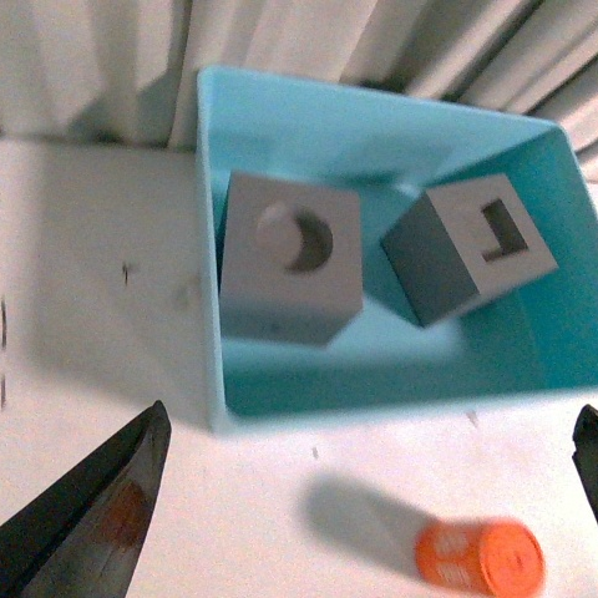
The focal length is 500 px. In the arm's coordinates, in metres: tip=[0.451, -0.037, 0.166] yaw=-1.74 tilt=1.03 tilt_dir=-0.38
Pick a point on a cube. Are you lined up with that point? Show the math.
Cube: pixel (467, 243)
Where the gripper would land, going straight down: (193, 507)
Error right in the image ~ 0.150 m
Error up in the image ~ 0.167 m
Image right, in the arm's axes = (cos(yaw), sin(yaw)) = (cos(-1.74), sin(-1.74)) = (-0.168, -0.986)
Image up, in the arm's axes = (-sin(yaw), cos(yaw)) = (0.986, -0.168)
Move = error right * image right + error up * image up = 0.150 * (-0.168, -0.986) + 0.167 * (0.986, -0.168) = (0.139, -0.176) m
Goal = tip + move = (0.451, -0.037) + (0.139, -0.176) = (0.590, -0.213) m
Distance to move = sqrt(0.139**2 + (-0.176)**2) = 0.224 m
Lined up (within 0.02 m)? 0.224 >= 0.02, so no
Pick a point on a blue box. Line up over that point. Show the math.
Blue box: pixel (542, 348)
Where the gripper would land, going straight down: (193, 507)
Error right in the image ~ 0.272 m
Error up in the image ~ 0.135 m
Image right, in the arm's axes = (cos(yaw), sin(yaw)) = (cos(-1.74), sin(-1.74)) = (-0.168, -0.986)
Image up, in the arm's axes = (-sin(yaw), cos(yaw)) = (0.986, -0.168)
Move = error right * image right + error up * image up = 0.272 * (-0.168, -0.986) + 0.135 * (0.986, -0.168) = (0.087, -0.291) m
Goal = tip + move = (0.451, -0.037) + (0.087, -0.291) = (0.538, -0.328) m
Distance to move = sqrt(0.087**2 + (-0.291)**2) = 0.304 m
Lined up before the move (within 0.02 m)? 0.304 >= 0.02, so no
